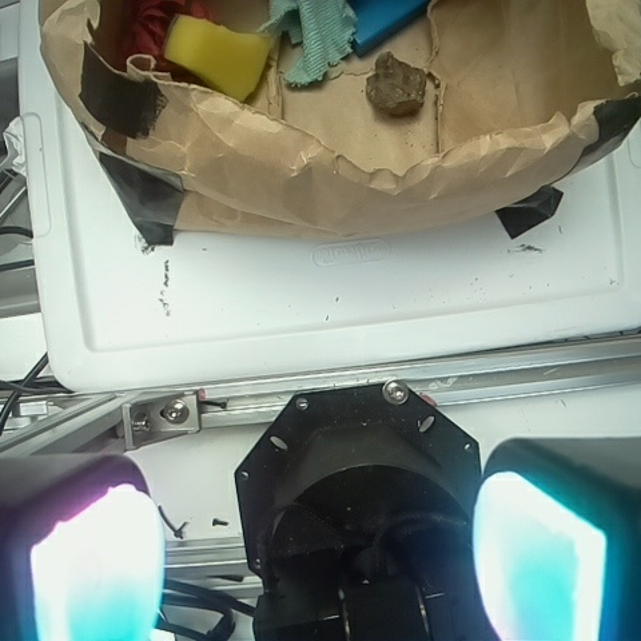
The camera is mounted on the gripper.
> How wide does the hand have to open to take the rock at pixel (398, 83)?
36 millimeters
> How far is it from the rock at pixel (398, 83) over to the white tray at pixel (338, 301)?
138 millimeters
